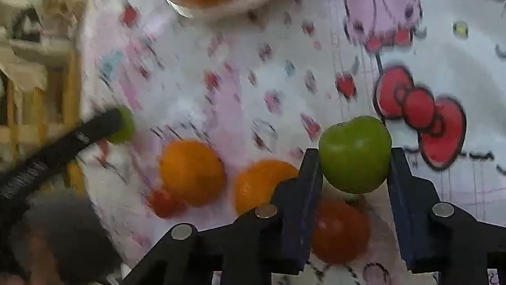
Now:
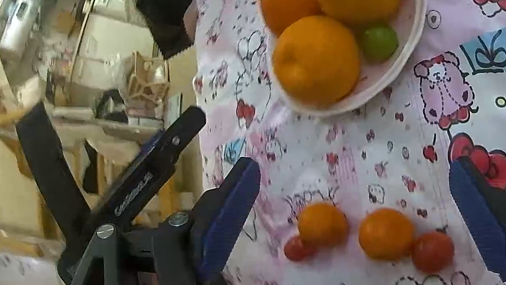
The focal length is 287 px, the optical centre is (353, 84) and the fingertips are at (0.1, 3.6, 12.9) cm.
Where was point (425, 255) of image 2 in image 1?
[329, 235]
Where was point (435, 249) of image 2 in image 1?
[344, 229]
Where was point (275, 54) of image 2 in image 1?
out of view
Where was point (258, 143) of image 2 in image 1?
[132, 54]
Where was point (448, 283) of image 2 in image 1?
[359, 276]
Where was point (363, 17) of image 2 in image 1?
out of view
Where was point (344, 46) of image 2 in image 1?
out of view
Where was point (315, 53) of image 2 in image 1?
out of view
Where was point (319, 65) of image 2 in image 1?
out of view
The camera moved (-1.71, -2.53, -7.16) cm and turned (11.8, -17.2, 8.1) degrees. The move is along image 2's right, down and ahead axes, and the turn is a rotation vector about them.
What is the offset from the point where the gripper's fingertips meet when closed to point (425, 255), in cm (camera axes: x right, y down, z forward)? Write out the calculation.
Match in image 1: (329, 235)
Lens distortion: too large to triangulate
Depth ≈ 17.5 cm
Right of the camera ≈ 5.2 cm
Down from the camera ≈ 12.3 cm
Offset = (right, down, depth) - fingertips = (5.2, 12.3, 17.5) - (0.1, 3.6, 12.9) = (5.1, 8.7, 4.6) cm
Is that point where the fingertips would close? no
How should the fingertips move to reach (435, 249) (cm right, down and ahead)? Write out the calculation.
Match in image 1: (344, 229)
Lens distortion: too large to triangulate
Depth ≈ 17.5 cm
Right of the camera ≈ 5.9 cm
Down from the camera ≈ 11.9 cm
Offset = (right, down, depth) - fingertips = (5.9, 11.9, 17.5) - (0.1, 3.6, 12.9) = (5.8, 8.3, 4.6) cm
Is that point where the fingertips would close? no
